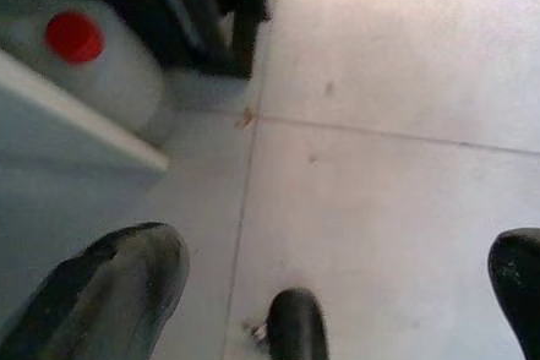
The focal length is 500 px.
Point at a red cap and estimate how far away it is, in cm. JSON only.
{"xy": [75, 38], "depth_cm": 43.0}
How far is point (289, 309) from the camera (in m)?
0.607
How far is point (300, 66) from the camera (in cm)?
66.1
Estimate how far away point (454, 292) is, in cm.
62.2
